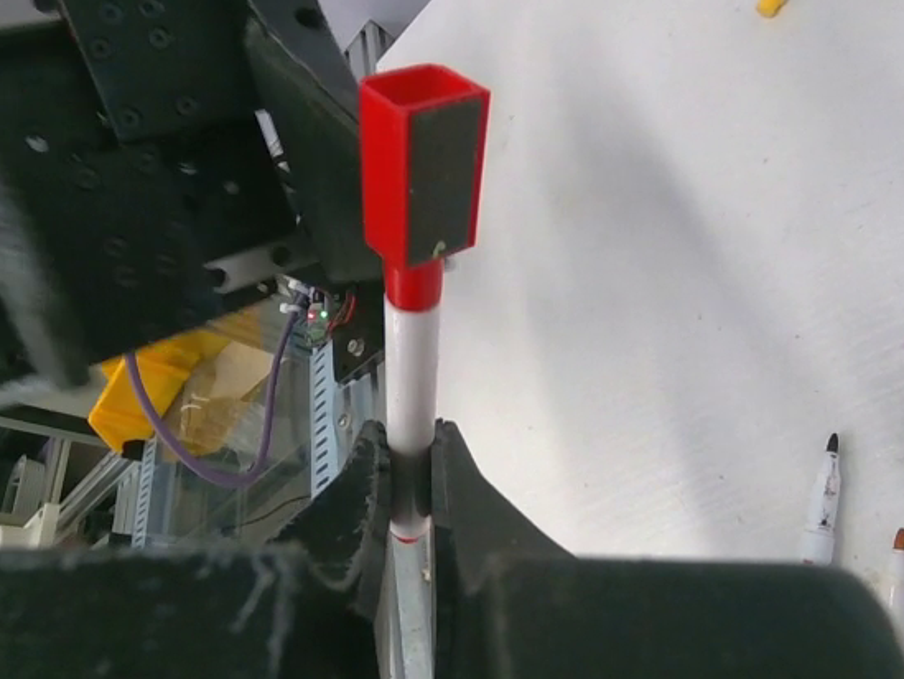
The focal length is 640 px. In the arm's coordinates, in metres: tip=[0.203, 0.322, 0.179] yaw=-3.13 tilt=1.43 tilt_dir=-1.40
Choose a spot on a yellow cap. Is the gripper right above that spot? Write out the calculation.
Yellow cap: at (771, 2)
Where the gripper would land: (732, 535)
Error right in the image ~ 0.077 m
Error up in the image ~ 0.232 m
Image right, in the arm's axes = (cos(yaw), sin(yaw)) = (cos(-3.13), sin(-3.13)) = (-1.000, -0.012)
Image up, in the arm's axes = (-sin(yaw), cos(yaw)) = (0.012, -1.000)
Move = error right * image right + error up * image up = 0.077 * (-1.000, -0.012) + 0.232 * (0.012, -1.000) = (-0.074, -0.233) m
Goal = tip + move = (0.203, 0.322) + (-0.074, -0.233) = (0.129, 0.089) m
Distance to move = sqrt((-0.074)**2 + (-0.233)**2) = 0.244 m
Lined up (within 0.02 m)? 0.244 >= 0.02, so no
